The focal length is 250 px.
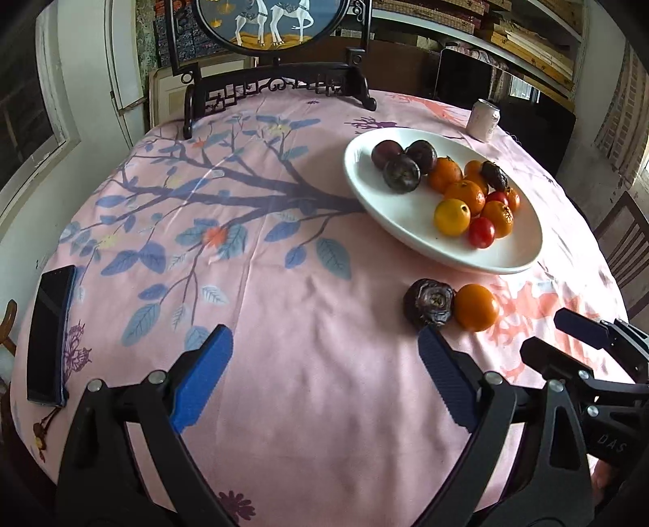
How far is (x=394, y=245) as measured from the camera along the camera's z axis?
222 millimetres

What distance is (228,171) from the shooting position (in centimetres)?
28.6

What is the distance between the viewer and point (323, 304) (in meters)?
0.183

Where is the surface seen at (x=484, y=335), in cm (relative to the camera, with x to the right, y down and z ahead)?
(13.4, 6.5, 17.0)

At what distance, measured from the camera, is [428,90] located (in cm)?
92.4

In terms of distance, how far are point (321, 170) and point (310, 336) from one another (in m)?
0.199

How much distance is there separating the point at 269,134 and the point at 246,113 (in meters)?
0.118

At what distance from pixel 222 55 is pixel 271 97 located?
0.813 metres

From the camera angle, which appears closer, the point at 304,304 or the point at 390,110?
the point at 304,304

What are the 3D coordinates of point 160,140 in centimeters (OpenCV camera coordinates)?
(-30.7, -21.9, 35.2)

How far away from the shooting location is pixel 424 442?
121 mm

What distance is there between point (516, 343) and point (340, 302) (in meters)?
0.166

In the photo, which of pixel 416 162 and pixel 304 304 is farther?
pixel 416 162

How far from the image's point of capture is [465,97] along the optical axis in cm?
189.0

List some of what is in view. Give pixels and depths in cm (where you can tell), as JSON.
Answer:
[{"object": "dark phone", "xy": [51, 335]}, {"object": "white plate", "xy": [503, 260], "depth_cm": 20.8}, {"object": "wrinkled dark purple fruit", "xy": [429, 302], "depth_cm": 16.7}, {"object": "chair", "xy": [627, 239]}, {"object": "black carved stand", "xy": [280, 81], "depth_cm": 41.6}, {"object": "drink can", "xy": [484, 120], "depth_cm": 38.8}]

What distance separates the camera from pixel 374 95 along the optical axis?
533 mm

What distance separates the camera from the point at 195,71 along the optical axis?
322 mm
